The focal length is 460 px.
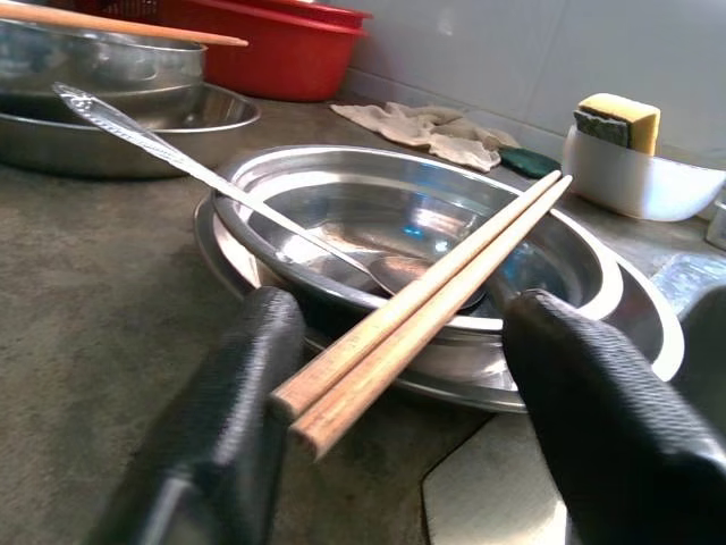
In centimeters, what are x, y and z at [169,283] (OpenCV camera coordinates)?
(-7.5, 0.7, 17.4)

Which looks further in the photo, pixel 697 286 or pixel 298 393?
pixel 697 286

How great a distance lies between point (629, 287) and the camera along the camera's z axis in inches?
7.73

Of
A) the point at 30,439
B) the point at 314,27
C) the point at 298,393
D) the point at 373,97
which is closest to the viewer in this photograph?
the point at 298,393

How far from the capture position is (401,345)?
0.303ft

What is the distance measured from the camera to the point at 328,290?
0.392ft

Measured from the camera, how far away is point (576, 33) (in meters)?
0.498

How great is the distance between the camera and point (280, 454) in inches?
2.76

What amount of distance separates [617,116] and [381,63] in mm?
400

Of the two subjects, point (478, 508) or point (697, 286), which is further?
point (697, 286)

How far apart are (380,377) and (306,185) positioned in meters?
0.141

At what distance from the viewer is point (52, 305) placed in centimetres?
14.9

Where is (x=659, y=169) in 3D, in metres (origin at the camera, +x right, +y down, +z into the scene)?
(0.233, -0.076, 0.362)

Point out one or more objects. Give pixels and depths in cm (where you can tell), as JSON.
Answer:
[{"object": "spoon", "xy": [170, 153]}, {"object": "steel bowl", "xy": [421, 233], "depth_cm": 22.2}]

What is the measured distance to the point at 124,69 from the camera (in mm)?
227

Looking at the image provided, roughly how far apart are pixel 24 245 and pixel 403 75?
580 mm

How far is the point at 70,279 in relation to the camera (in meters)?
0.164

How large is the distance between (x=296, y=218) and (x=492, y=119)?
0.454 meters
